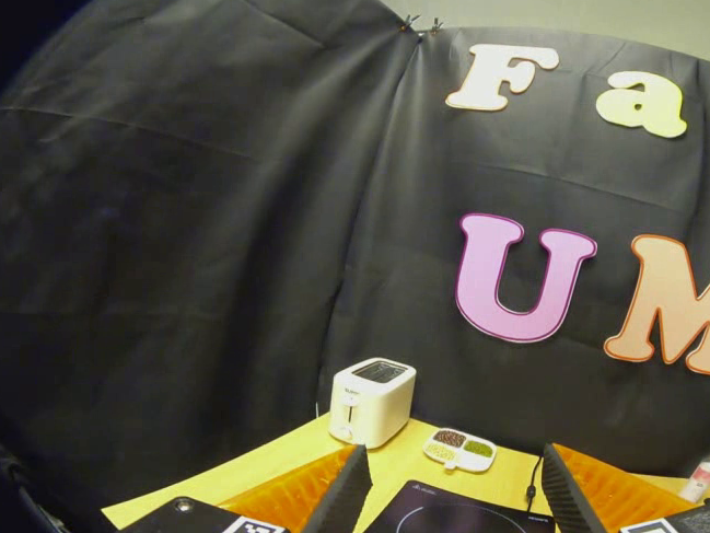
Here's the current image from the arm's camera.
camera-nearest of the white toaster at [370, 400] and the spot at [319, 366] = The white toaster at [370, 400]
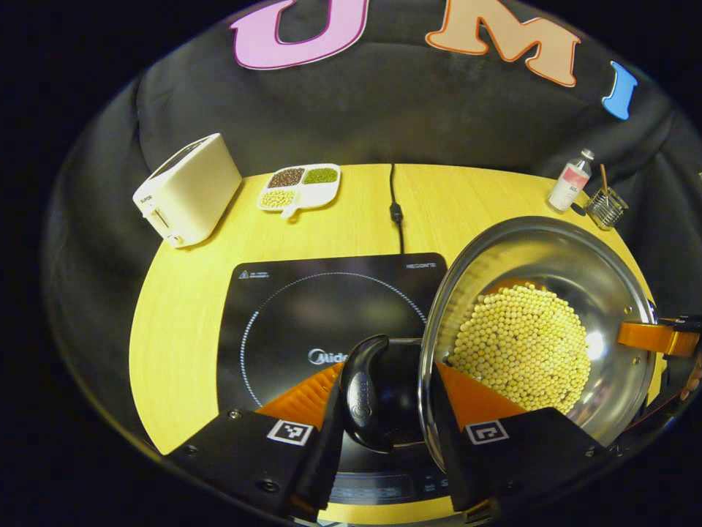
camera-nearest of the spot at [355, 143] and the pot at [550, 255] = The pot at [550, 255]
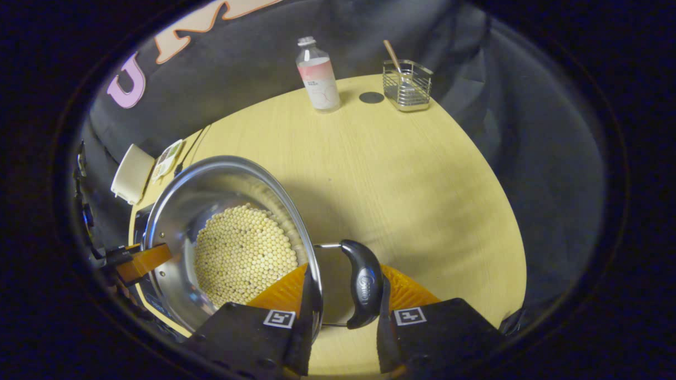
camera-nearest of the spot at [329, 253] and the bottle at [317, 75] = The spot at [329, 253]
